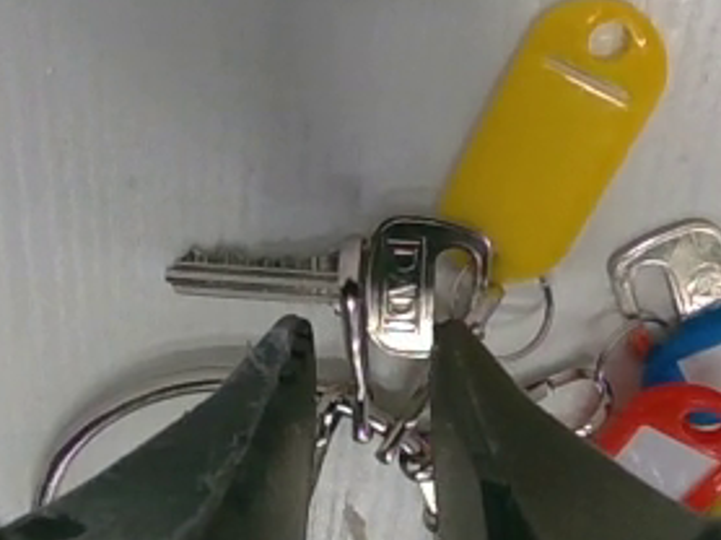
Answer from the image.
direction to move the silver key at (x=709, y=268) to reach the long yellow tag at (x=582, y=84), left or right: left
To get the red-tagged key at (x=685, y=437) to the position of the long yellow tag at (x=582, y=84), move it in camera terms 2 cm to the left, 6 cm up and 1 cm back.
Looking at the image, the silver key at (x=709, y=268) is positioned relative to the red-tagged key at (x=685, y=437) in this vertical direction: up.
